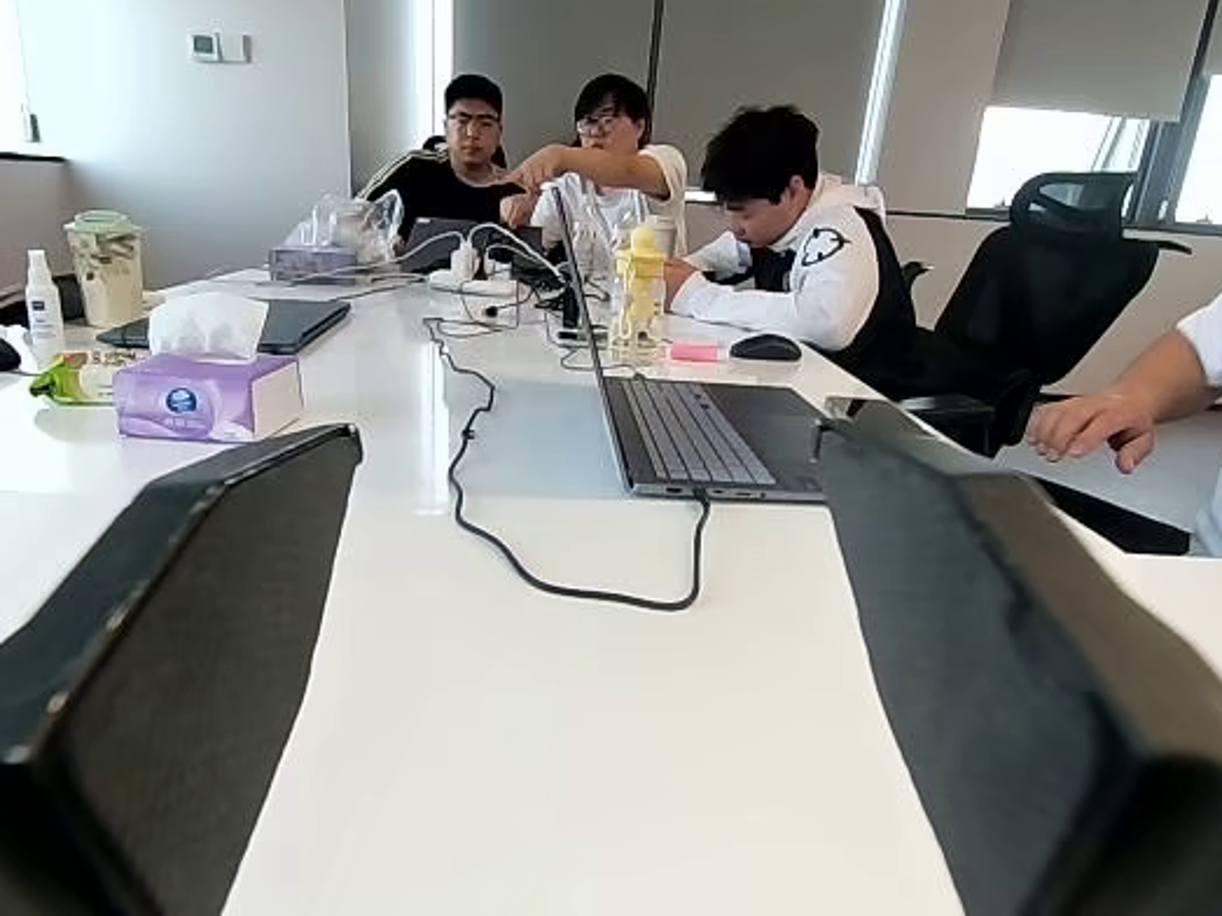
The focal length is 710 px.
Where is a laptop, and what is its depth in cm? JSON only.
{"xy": [734, 442], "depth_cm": 63.4}
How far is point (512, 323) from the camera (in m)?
1.094
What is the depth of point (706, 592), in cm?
41.7
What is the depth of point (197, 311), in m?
0.632
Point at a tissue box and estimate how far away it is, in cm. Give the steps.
Location: (169, 396)
Opposite edges: (207, 363), (207, 440)
Size in pixels = 440 - 363 = 77 px
True size ≈ 6.4 cm
Depth = focal length × true size / size in pixels = 710 × 6.4 / 77 = 59.0 cm
